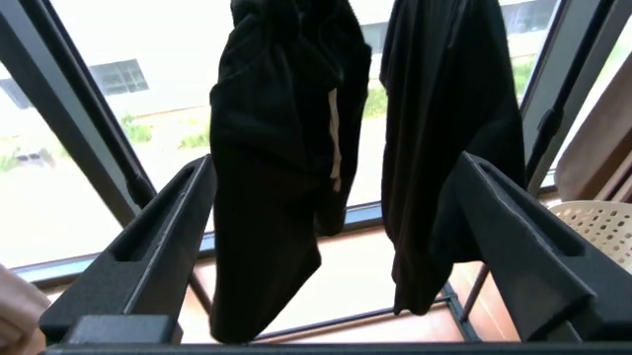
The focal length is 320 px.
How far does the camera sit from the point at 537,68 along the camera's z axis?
1.17 meters

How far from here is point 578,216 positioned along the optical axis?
1.09 meters

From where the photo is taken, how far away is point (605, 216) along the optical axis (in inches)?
41.87

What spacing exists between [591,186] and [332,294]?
115.0 centimetres

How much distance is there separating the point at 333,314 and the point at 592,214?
3.165ft

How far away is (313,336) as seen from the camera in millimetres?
1109

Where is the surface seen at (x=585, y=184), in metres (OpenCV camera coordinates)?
(1.118, 0.031, 1.287)

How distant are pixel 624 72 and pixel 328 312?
1.29 m

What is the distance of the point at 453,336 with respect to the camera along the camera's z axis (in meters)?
1.06

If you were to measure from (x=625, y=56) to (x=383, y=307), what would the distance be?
1.20 meters

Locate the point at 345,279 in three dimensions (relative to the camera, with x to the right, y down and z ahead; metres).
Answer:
(0.128, 0.406, 1.261)

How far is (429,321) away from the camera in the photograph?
1107 millimetres

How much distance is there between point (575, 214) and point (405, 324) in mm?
706

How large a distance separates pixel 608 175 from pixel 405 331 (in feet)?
3.34

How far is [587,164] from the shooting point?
1.25 metres

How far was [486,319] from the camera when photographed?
43.86 inches

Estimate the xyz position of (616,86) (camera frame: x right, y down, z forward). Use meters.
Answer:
(1.032, -0.310, 1.066)

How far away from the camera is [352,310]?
3.825 ft
